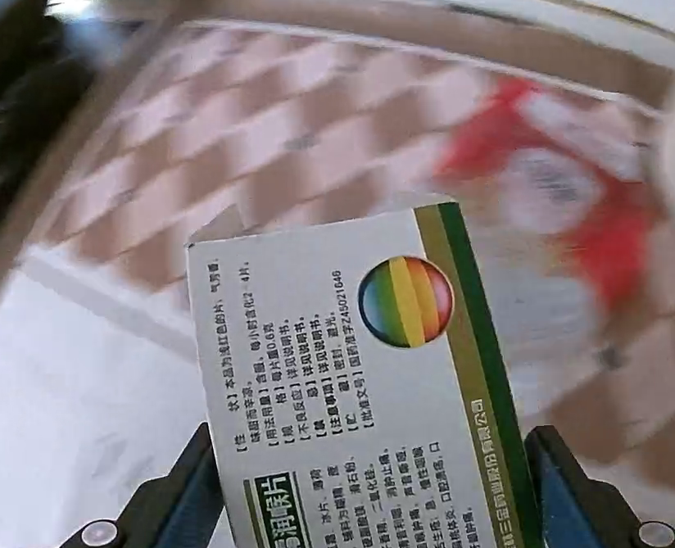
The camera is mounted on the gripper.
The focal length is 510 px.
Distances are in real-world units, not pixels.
Euclidean the spot at pixel (205, 528)–the spot at pixel (498, 210): 10 inches
direct distance the spot at pixel (650, 512)–the spot at pixel (581, 92): 11 inches
shallower of the spot at pixel (581, 92) and the spot at pixel (205, 528): the spot at pixel (205, 528)
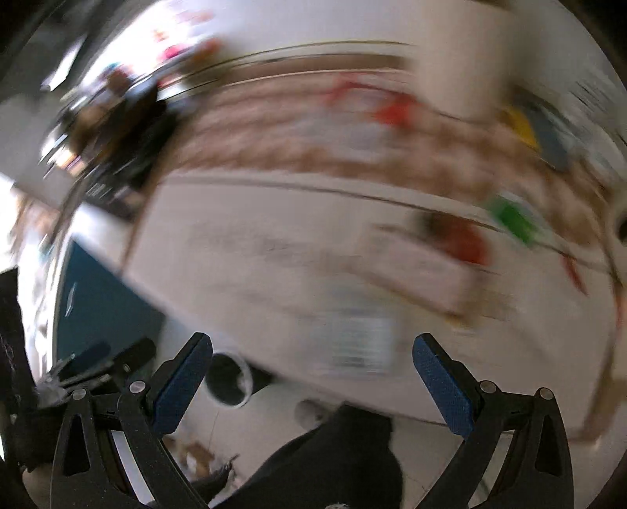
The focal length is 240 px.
Euclidean the spot at pixel (189, 223)–the spot at pixel (459, 128): 17 inches
direct distance the spot at pixel (278, 300)–the spot at pixel (117, 298): 47 inches
shallower of the spot at pixel (189, 223) and the spot at pixel (437, 177): the spot at pixel (437, 177)
